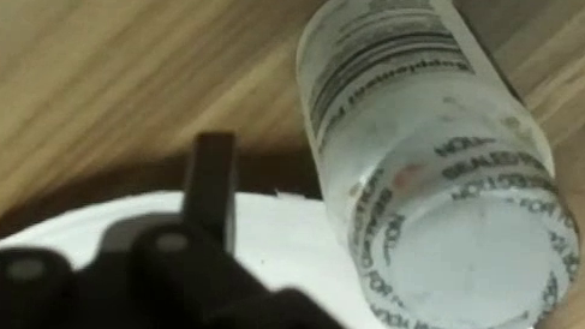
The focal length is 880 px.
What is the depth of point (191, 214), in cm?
12.9
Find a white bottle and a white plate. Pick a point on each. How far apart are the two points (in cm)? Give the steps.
White bottle: pixel (445, 208), depth ≈ 15.0 cm
White plate: pixel (290, 250), depth ≈ 24.3 cm
Offset in the image plane ≈ 3.7 cm
Depth offset = 24.3 − 15.0 = 9.3 cm
Distance = √(offset in the image plane² + depth offset²) = √(3.7² + 9.3²) = 10.0 cm
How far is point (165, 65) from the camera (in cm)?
22.6
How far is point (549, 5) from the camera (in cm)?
22.7
